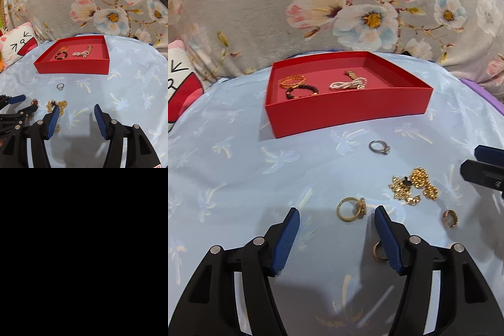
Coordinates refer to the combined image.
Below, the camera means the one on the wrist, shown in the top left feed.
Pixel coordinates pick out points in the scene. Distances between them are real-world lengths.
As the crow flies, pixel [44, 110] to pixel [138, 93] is 0.227 m.
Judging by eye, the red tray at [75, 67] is 0.217 m from the camera.
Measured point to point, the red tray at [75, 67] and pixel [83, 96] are 0.086 m apart.
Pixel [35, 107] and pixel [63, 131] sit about 0.086 m from each other.
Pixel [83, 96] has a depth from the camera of 0.177 m.
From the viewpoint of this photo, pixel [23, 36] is 0.399 m away.
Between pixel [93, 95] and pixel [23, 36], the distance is 0.660 m.
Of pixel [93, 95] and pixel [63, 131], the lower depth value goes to pixel [63, 131].
